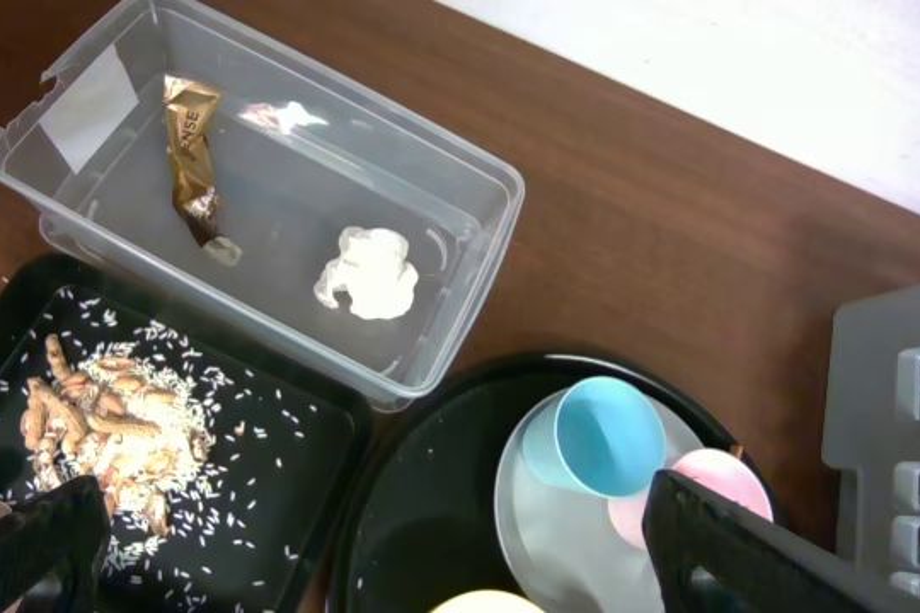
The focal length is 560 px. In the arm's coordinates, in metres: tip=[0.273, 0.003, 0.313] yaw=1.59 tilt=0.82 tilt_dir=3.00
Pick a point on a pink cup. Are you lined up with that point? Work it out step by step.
Pink cup: pixel (711, 467)
Where the gripper would land if lowered vertically: (305, 505)
Gap right in the picture ≈ 0.259 m
Gap up in the picture ≈ 0.024 m
Picture right, in the arm's axes = (cos(yaw), sin(yaw)) = (cos(1.59), sin(1.59)) = (-0.019, 1.000)
Picture up, in the arm's axes = (-sin(yaw), cos(yaw)) = (-1.000, -0.019)
Move = gap right · picture right + gap up · picture up = 0.259 · (-0.019, 1.000) + 0.024 · (-1.000, -0.019) = (-0.029, 0.259) m
Goal = tip + move = (0.273, 0.003) + (-0.029, 0.259) = (0.244, 0.262) m
Distance to move = √((-0.029)² + 0.259²) = 0.261 m
Lined up (within 0.02 m)? 0.261 ≥ 0.02, so no
